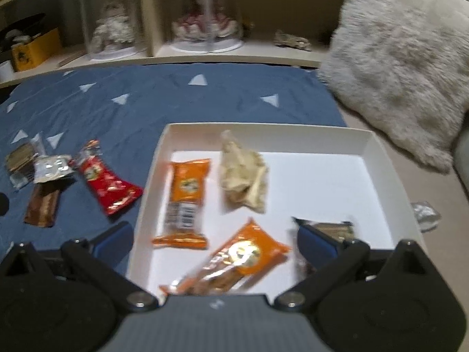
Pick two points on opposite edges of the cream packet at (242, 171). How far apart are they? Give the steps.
Physical size ≈ 6.7 cm
Edges: (219, 170), (268, 173)
Size in the image = √((268 - 219)² + (173 - 170)²) = 49 px
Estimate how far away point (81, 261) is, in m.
0.07
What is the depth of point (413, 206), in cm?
31.2
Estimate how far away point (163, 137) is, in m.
0.34
